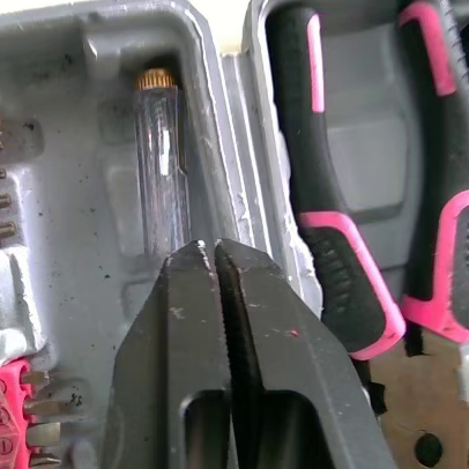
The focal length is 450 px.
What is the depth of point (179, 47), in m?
0.112
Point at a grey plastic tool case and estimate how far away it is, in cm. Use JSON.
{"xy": [64, 64], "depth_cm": 12.4}
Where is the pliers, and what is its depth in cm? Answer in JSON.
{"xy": [444, 305], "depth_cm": 11.7}
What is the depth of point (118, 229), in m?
0.122
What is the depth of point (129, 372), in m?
0.062
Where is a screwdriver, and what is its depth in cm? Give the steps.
Location: (362, 314)
Opposite edges: (276, 11), (373, 355)
Size in the image = √((373 − 276)² + (355 − 11)²) = 357 px
Physical size ≈ 9.4 cm
Distance from the camera = focal length × physical size / size in the image = 450 × 9.4 / 357 = 11.8 cm
